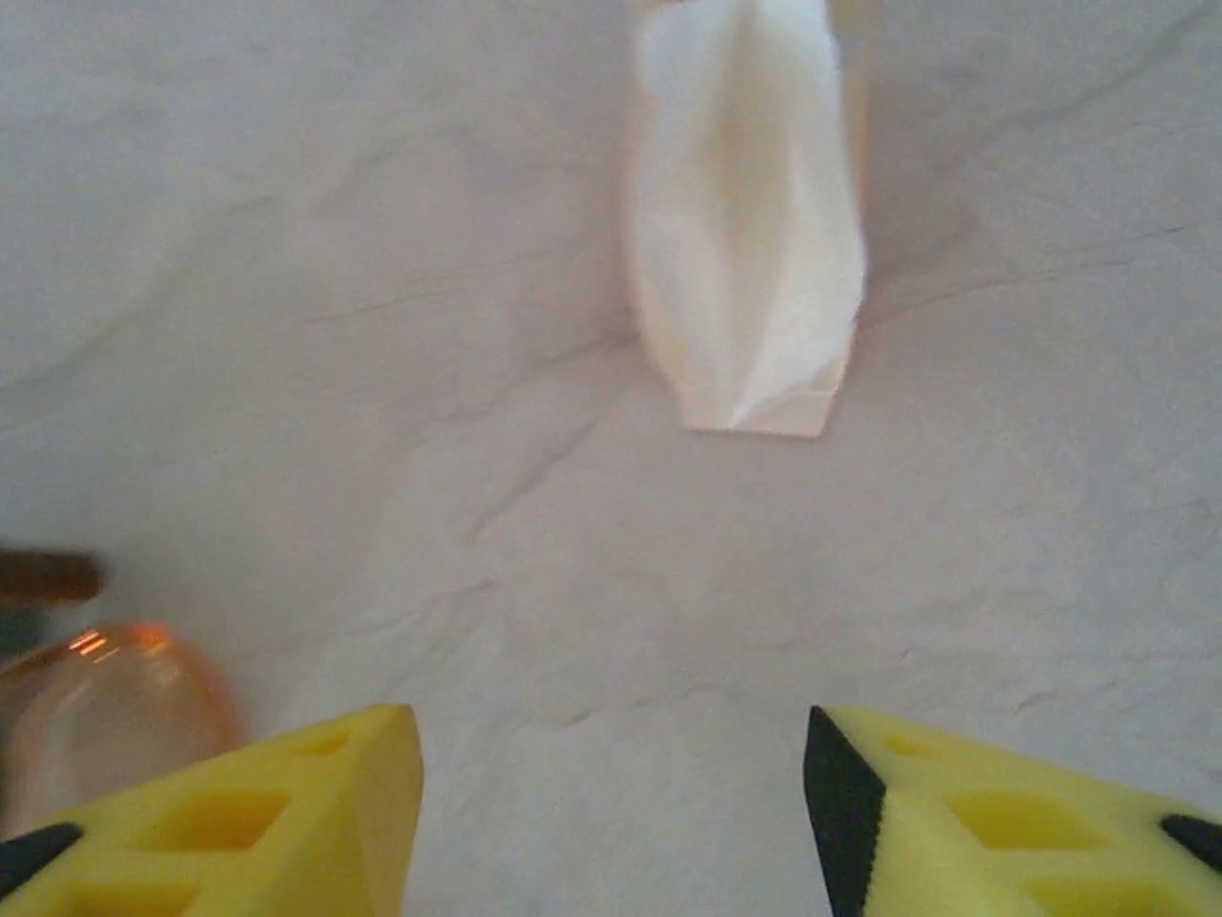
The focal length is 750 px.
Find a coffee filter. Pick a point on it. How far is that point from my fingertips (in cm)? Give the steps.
Where the fingertips would meet: pixel (614, 744), depth: about 9.3 cm
Coffee filter: pixel (745, 230), depth: about 17.9 cm
Ahead = object depth - fingertip depth = 17.9 - 9.3 = 8.6 cm
Right of the fingertips: about 3.3 cm
Down from the fingertips: about -9.0 cm
Straight-line distance = sqrt(ahead^2 + right^2 + down^2) = sqrt(8.6^2 + 3.3^2 + (-9.0)^2) = 12.9 cm
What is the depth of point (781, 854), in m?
0.230
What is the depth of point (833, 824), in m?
0.083
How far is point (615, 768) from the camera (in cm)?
24.5
